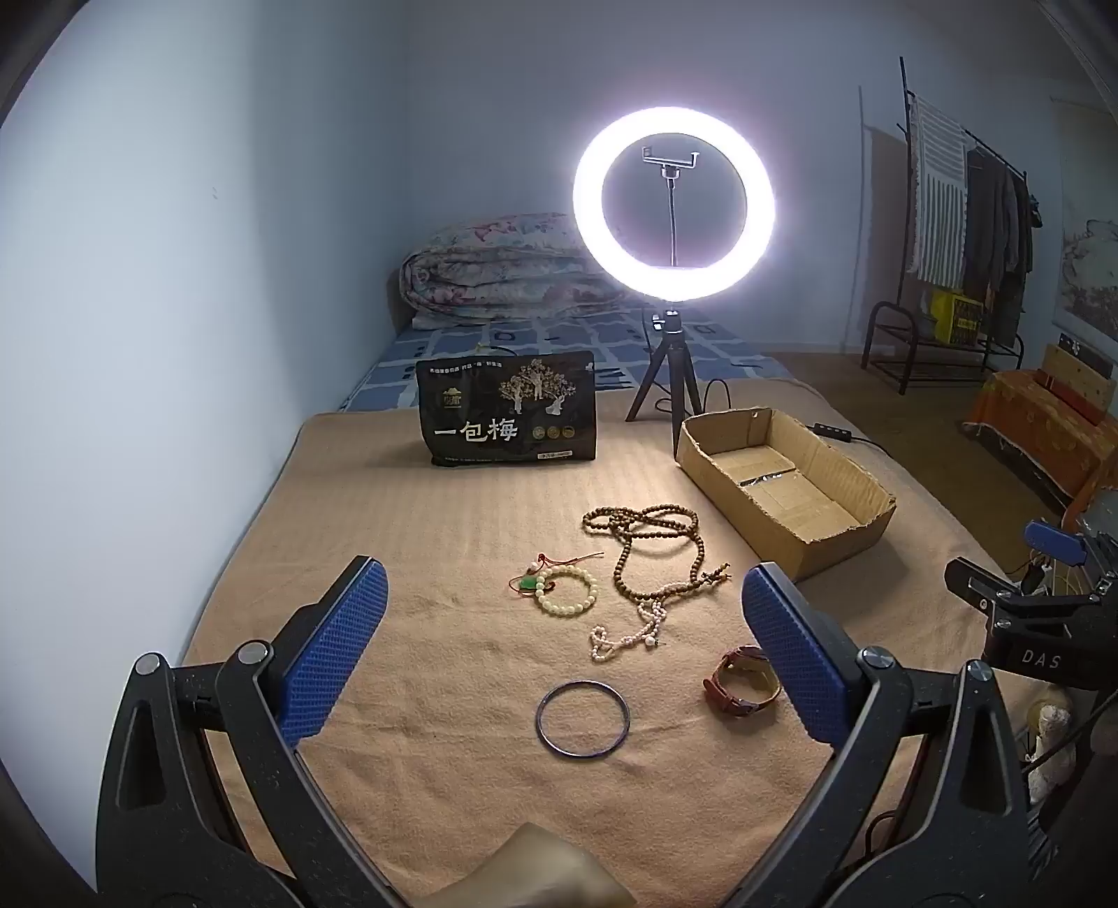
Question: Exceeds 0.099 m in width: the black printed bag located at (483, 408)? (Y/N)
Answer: Y

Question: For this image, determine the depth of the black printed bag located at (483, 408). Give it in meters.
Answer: 0.560 m

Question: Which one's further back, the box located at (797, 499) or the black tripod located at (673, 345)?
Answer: the black tripod

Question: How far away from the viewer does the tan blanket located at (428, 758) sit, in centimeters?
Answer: 24.5 cm

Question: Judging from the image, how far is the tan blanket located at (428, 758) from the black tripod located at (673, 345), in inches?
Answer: 21.7 in

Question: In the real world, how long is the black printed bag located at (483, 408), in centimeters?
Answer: 23.2 cm

